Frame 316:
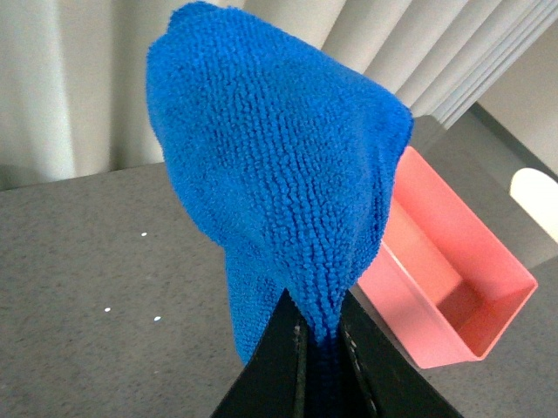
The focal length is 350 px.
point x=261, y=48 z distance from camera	10.5 centimetres
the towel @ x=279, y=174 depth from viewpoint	8.6 centimetres
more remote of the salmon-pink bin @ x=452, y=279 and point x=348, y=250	the salmon-pink bin @ x=452, y=279
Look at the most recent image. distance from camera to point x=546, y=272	78.5 centimetres
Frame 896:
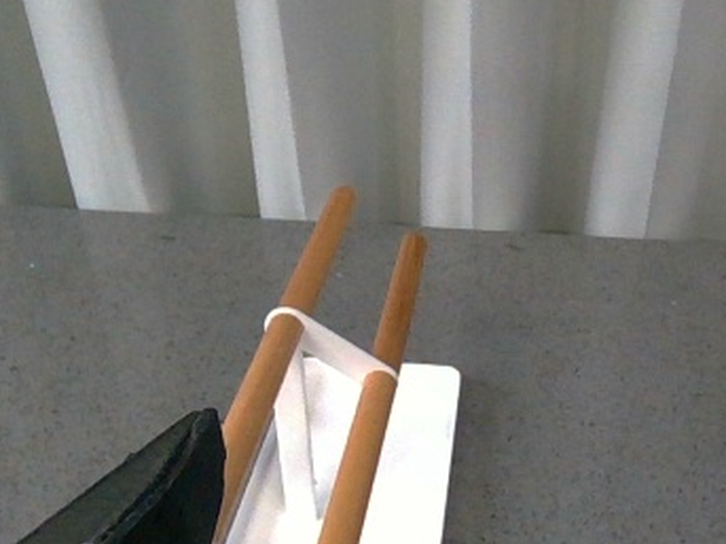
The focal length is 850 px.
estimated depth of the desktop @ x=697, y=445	48.5 centimetres
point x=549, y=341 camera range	58.2 centimetres
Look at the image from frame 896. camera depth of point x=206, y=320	61.8 centimetres
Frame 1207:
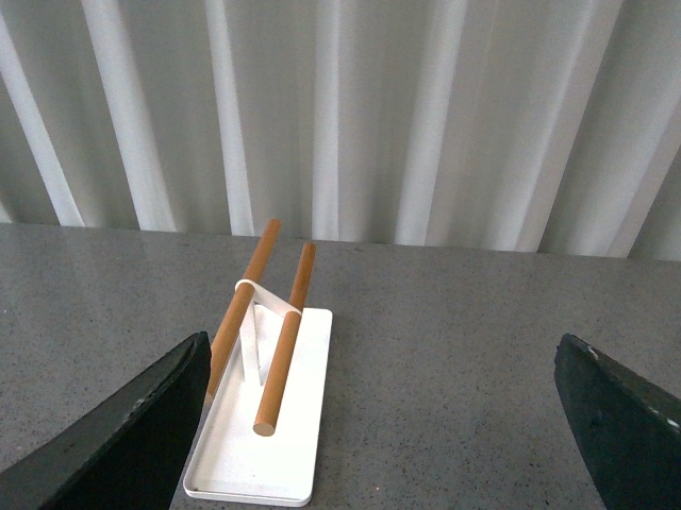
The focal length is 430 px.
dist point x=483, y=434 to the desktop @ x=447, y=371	8.4 centimetres
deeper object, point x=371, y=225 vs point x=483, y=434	point x=371, y=225
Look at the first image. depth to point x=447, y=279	63.8 centimetres
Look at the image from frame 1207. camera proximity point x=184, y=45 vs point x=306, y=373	point x=306, y=373
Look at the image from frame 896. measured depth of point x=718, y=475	46.4 centimetres
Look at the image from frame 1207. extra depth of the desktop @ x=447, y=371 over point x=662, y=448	40.8 centimetres
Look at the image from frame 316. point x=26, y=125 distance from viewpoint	41.0 centimetres
